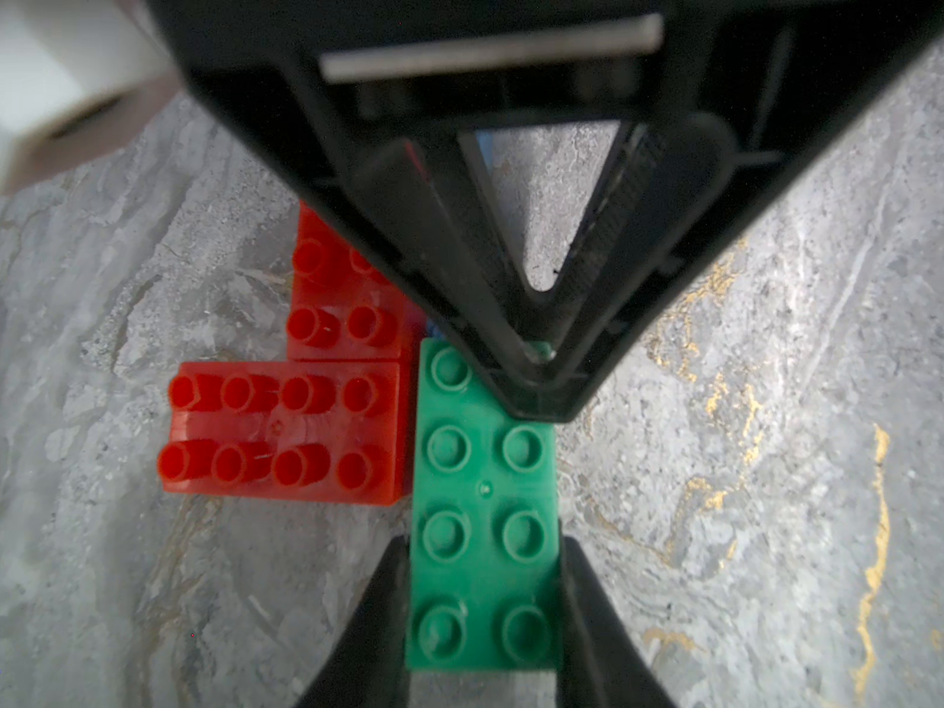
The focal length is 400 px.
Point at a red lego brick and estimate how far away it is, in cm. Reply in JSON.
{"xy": [278, 431], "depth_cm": 10.8}
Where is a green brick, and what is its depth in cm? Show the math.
Location: (483, 529)
Edge pixels: (413, 503), (556, 509)
Size in pixels = √((556 − 413)² + (509 − 503)²) = 143 px
True size ≈ 3.1 cm
Distance = focal length × true size ÷ size in pixels = 400 × 3.1 ÷ 143 = 8.7 cm
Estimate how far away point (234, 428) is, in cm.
11.0
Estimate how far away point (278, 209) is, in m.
0.153
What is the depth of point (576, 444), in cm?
12.2
